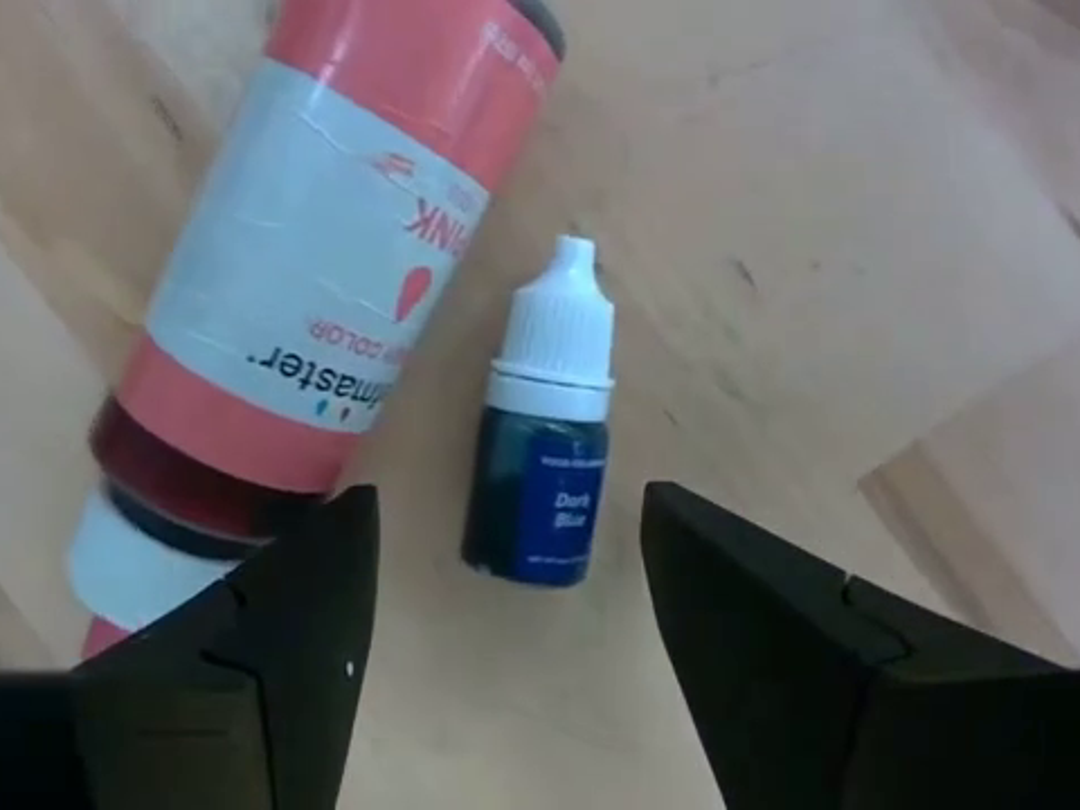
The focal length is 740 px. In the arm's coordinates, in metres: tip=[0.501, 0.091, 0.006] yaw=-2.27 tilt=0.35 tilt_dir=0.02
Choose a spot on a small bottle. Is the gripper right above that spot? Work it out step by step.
Small bottle: at (538, 471)
Going straight down, the gripper lands at: (531, 531)
Gap right in the picture ≈ 0.002 m
Gap up in the picture ≈ 0.011 m
Picture right, in the arm's axes = (cos(yaw), sin(yaw)) = (cos(-2.27), sin(-2.27)) = (-0.644, -0.765)
Picture up, in the arm's axes = (-sin(yaw), cos(yaw)) = (0.765, -0.644)
Move = gap right * picture right + gap up * picture up = 0.002 * (-0.644, -0.765) + 0.011 * (0.765, -0.644) = (0.007, -0.009) m
Goal = tip + move = (0.501, 0.091) + (0.007, -0.009) = (0.508, 0.082) m
Length of the move = sqrt(0.007^2 + (-0.009)^2) = 0.011 m
Lined up (within 0.02 m)? 0.011 < 0.02, so yes
